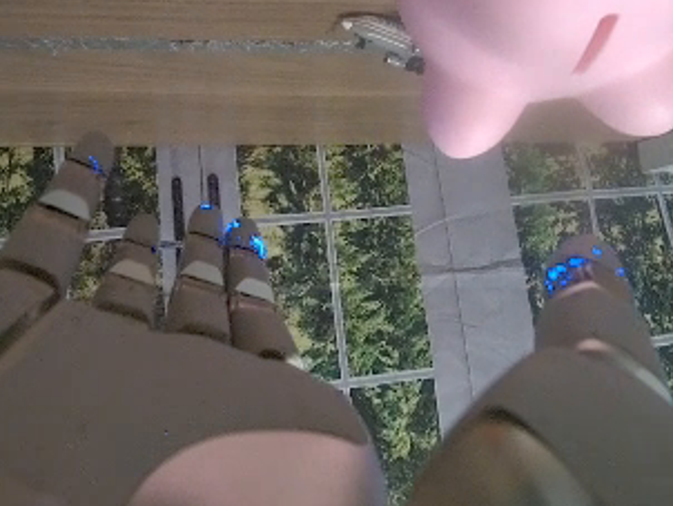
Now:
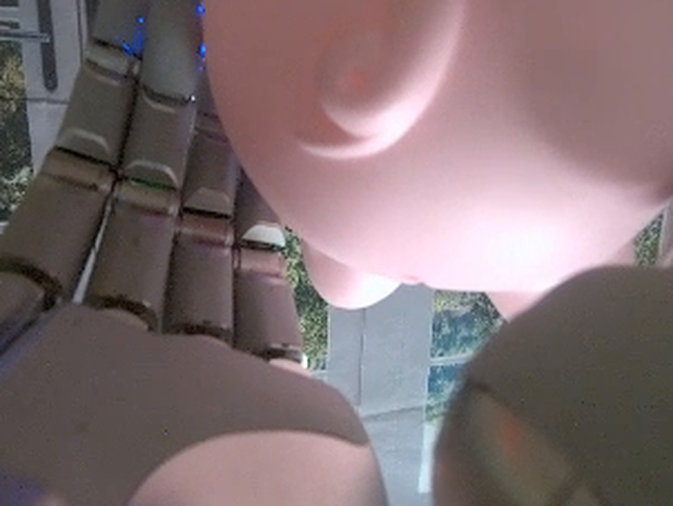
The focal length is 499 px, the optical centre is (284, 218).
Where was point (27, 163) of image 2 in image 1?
hidden
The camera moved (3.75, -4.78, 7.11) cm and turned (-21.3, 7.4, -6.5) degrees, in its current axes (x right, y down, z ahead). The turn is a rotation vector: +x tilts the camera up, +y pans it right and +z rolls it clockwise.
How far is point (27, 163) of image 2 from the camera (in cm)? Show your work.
Same point in image 1: hidden, so can't triangulate
Depth by eye ~ 51.3 cm
